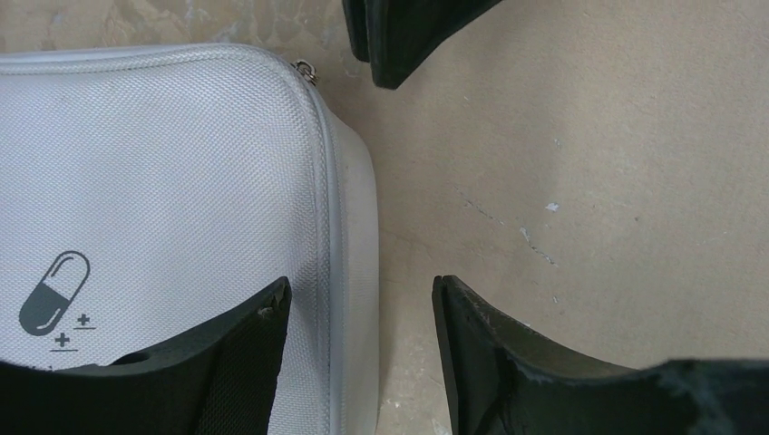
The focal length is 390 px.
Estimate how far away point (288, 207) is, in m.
0.15
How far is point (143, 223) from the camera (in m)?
0.16
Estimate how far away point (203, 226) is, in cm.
15.8
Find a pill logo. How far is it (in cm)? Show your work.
Position in the image: (57, 289)
Opposite edges: (28, 331), (81, 253)
Size in the image = sqrt((81 - 28)^2 + (331 - 253)^2) = 94 px
Real size: about 4.0 cm
Distance = focal length * real size / size in the image = 390 * 4.0 / 94 = 16.6 cm
